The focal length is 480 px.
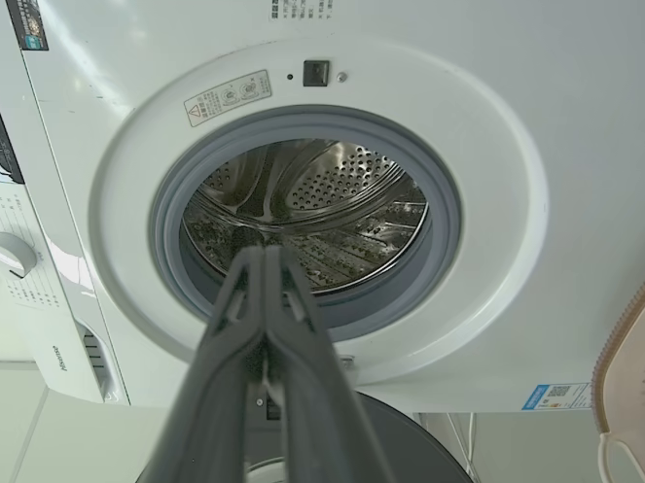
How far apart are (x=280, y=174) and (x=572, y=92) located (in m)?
0.526

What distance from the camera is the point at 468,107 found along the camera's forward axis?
450 mm

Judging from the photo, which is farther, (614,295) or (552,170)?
(614,295)

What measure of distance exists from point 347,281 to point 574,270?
0.281 m

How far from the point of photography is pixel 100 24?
0.353 m

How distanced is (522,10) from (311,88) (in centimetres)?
17.3

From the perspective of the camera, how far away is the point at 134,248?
52.0 cm

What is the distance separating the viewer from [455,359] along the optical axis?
2.175ft

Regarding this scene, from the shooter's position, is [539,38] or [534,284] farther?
[534,284]

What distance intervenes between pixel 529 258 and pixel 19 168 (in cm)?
54.4

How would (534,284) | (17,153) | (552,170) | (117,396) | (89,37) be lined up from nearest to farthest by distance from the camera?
1. (89,37)
2. (17,153)
3. (552,170)
4. (534,284)
5. (117,396)

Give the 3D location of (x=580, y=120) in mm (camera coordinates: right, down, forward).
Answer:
(225, -108, 451)

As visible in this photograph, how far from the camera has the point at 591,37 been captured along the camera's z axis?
40.5 cm

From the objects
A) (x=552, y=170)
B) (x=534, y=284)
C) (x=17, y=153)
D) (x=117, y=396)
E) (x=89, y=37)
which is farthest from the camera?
(x=117, y=396)

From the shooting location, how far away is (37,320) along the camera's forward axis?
58.4cm

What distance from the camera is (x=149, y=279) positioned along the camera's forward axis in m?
0.552

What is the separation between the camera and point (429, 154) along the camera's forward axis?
48.5cm

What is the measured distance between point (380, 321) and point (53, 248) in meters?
0.410

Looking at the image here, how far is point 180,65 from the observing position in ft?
1.247

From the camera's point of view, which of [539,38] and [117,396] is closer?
[539,38]

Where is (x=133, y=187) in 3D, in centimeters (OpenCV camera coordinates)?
(-19.4, -5.6, 47.1)

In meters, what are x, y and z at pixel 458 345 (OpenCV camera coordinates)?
(0.171, 0.133, 0.645)

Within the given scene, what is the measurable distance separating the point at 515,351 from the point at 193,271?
428 millimetres
